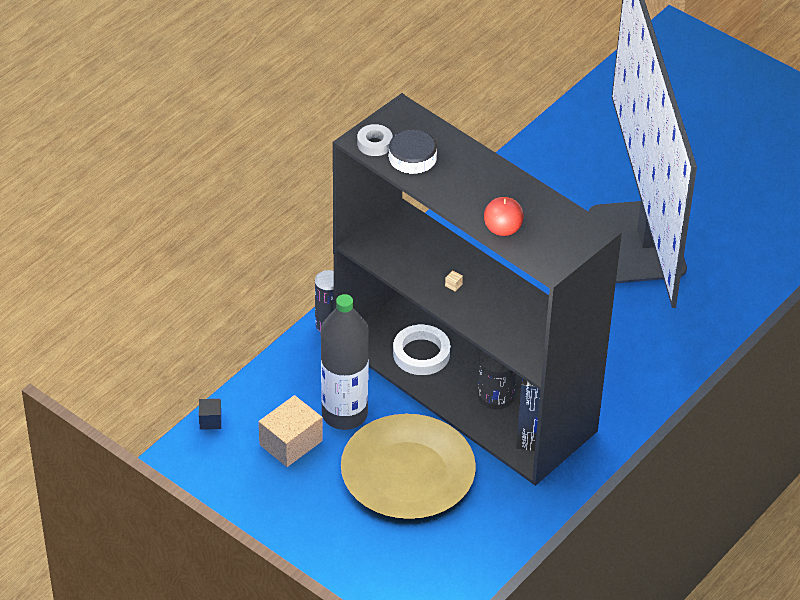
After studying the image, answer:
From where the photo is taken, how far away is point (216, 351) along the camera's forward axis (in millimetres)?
5413

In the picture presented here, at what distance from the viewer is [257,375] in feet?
14.975

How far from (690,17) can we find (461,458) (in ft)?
4.605

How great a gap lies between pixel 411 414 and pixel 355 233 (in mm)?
358

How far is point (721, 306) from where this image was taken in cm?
470.9

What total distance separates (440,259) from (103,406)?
119.6cm

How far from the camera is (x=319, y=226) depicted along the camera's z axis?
224.15 inches

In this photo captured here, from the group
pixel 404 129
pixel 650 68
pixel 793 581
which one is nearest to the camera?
pixel 404 129

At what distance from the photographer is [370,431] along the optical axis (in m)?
4.449

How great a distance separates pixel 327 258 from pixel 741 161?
1106 mm

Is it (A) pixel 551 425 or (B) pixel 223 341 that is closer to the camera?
(A) pixel 551 425

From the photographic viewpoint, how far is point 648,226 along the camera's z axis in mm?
4758

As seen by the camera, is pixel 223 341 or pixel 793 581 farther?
pixel 223 341

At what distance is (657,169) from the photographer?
14.934ft

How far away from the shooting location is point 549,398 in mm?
4229

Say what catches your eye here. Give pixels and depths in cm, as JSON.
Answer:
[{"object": "cube", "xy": [210, 413], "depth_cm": 444.4}]

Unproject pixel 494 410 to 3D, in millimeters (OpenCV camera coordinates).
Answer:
(180, 210, 4503)

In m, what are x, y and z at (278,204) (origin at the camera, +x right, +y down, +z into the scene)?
(-0.295, -0.232, 5.743)
